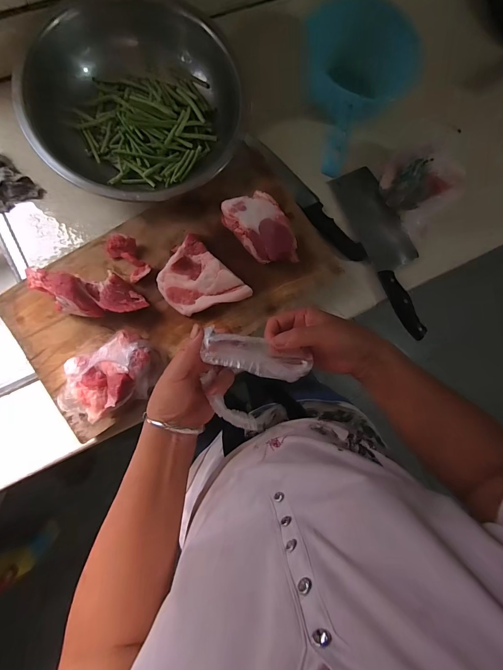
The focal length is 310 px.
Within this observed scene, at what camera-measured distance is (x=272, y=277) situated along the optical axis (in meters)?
0.47

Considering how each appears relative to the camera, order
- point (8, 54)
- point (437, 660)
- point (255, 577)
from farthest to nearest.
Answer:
point (8, 54), point (255, 577), point (437, 660)

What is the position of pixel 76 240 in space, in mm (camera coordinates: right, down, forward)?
(-276, -153, 487)

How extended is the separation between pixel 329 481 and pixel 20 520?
141.7 centimetres

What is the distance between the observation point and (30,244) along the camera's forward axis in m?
0.47

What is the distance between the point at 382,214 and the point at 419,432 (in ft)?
1.32

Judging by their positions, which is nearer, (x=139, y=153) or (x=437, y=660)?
(x=437, y=660)

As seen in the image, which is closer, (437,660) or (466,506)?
(437,660)

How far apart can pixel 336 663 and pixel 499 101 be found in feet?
2.60

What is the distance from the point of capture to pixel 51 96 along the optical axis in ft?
1.40

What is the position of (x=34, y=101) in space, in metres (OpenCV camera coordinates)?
(-0.292, -0.318, 0.407)

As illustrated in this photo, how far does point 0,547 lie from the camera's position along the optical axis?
1140mm

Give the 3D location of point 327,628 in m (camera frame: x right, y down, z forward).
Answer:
(0.041, 0.156, 0.174)

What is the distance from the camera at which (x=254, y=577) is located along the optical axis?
0.22 meters

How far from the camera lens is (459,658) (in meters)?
0.15

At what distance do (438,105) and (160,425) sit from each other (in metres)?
0.76

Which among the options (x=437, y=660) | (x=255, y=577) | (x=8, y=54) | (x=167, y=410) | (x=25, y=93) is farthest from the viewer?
(x=8, y=54)

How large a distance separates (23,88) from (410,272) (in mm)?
648

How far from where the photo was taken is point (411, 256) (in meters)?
0.53

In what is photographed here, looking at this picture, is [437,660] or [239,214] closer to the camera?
[437,660]

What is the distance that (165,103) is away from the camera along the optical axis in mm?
466

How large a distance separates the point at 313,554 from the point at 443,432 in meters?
0.20

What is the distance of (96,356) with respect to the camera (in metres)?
0.40
